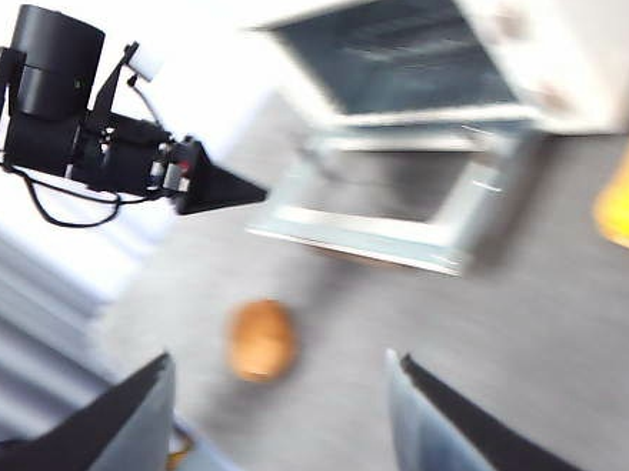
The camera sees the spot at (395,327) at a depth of 56.0 centimetres.
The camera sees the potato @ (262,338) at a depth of 58.7 centimetres.
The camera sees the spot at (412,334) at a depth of 54.4 centimetres.
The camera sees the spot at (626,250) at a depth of 46.8 centimetres.
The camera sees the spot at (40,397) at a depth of 154.6 centimetres.
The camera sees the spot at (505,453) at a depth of 9.1 centimetres.
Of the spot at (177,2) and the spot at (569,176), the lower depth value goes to the spot at (569,176).
